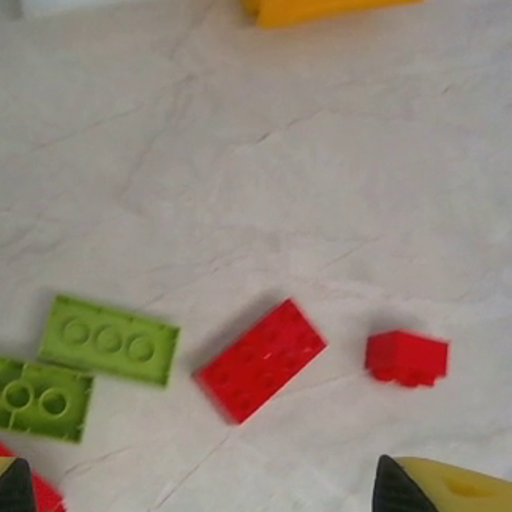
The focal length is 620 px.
Question: Which direction, left or right in the image, do you nudge the long red brick at (259, 361) to move it nearer the small red brick at (406, 357)?
Answer: right

Question: Putting the long red brick at (259, 361) and the small red brick at (406, 357) in a lunchbox without changing their sideways order in the image, on which side does the long red brick at (259, 361) end up: right or left?
Answer: left

